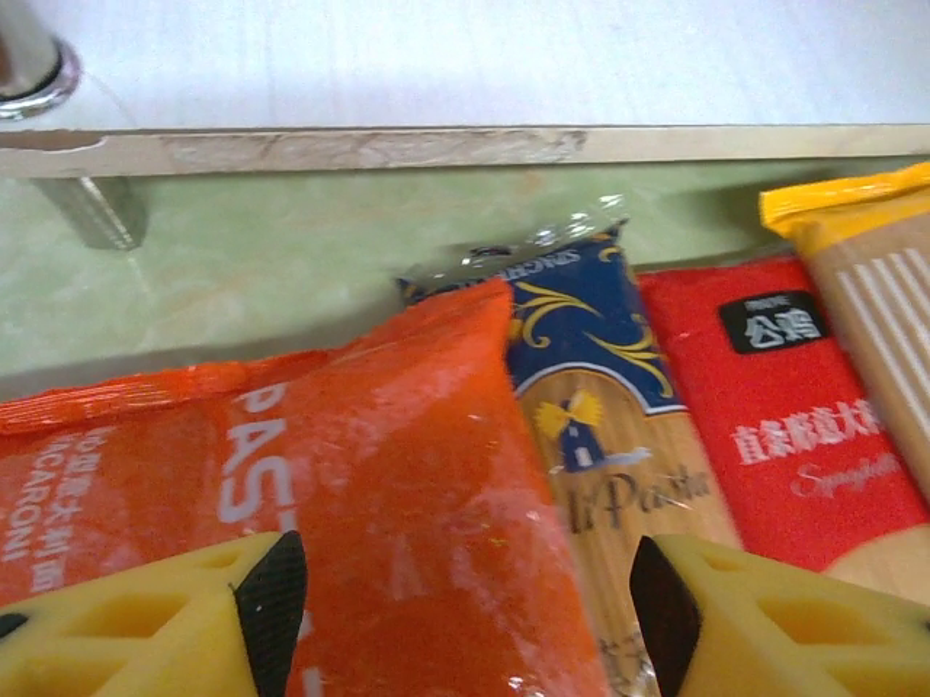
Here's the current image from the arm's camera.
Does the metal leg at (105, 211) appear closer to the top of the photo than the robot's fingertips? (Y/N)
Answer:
Y
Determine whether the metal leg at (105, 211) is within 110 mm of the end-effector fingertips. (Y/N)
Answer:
N
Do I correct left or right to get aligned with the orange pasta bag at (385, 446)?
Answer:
left
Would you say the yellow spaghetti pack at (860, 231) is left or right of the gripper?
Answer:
right
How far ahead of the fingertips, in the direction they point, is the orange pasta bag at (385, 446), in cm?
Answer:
3.3 cm
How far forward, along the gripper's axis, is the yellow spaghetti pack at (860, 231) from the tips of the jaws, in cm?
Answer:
12.6 cm
